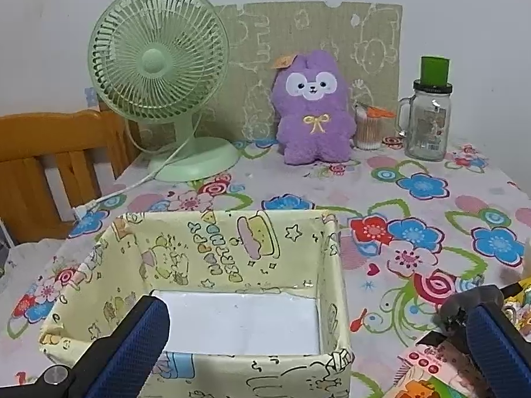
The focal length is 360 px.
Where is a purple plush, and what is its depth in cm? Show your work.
Position in the image: (313, 114)
Edge pixels: (279, 113), (347, 103)
Apparent span = sqrt((347 - 279)^2 + (113 - 103)^2) = 69 px
Actual span: about 12.4 cm
Depth = focal length * actual span / apparent span = 360 * 12.4 / 69 = 64.7 cm
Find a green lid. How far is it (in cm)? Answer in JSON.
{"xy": [435, 71], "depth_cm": 57.9}
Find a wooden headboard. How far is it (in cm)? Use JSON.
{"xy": [14, 162], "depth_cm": 67.7}
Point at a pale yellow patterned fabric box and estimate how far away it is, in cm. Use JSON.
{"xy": [219, 255], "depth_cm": 31.3}
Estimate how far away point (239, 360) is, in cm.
16.8
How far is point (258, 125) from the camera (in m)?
0.74
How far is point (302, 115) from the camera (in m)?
0.61
